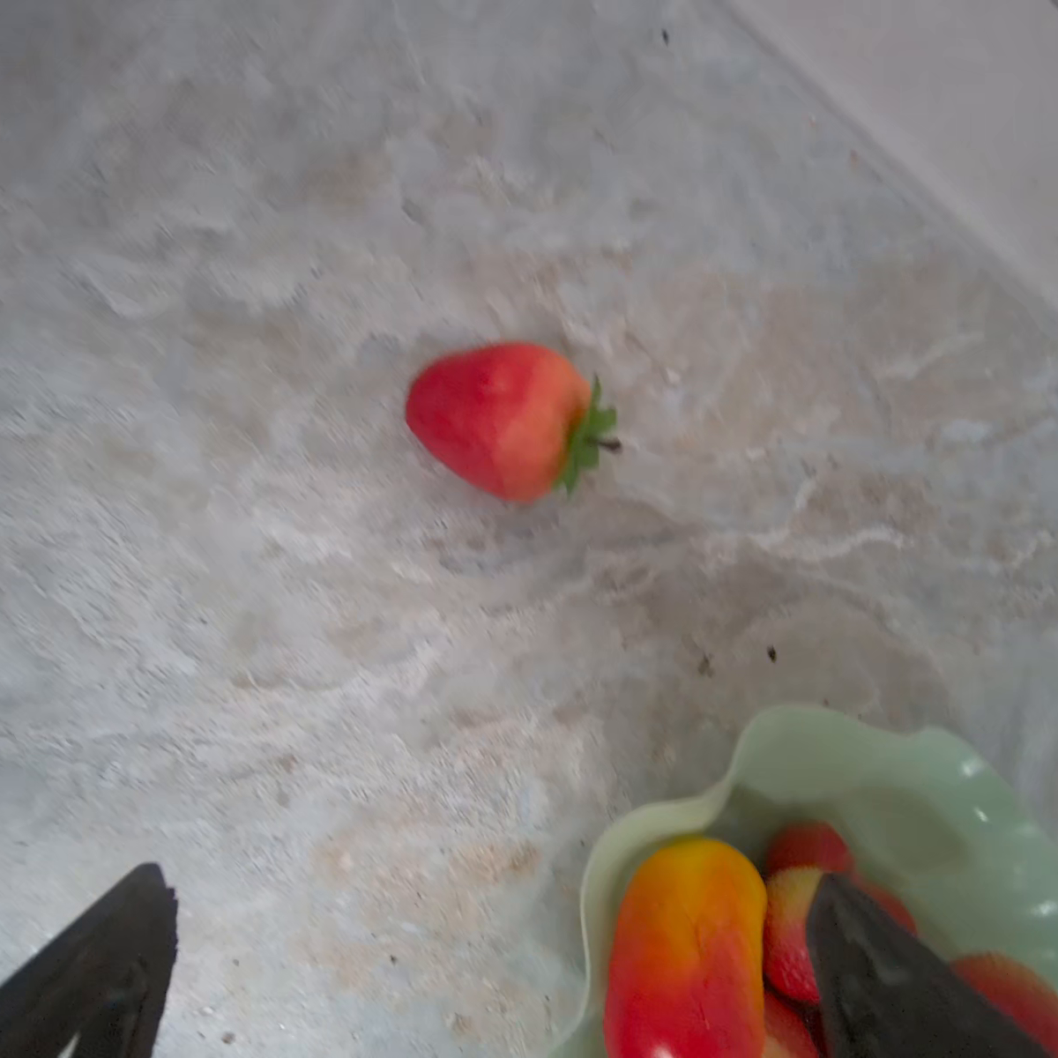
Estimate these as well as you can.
**Estimate depth: the yellow-red oblong fruit @ (683, 1001). [centimetres] A rough figure will do.**
17 centimetres, roughly.

**Find the true width of the red fruit @ (507, 416). [centimetres] A rough figure will do.**
About 7 centimetres, judging by the image.

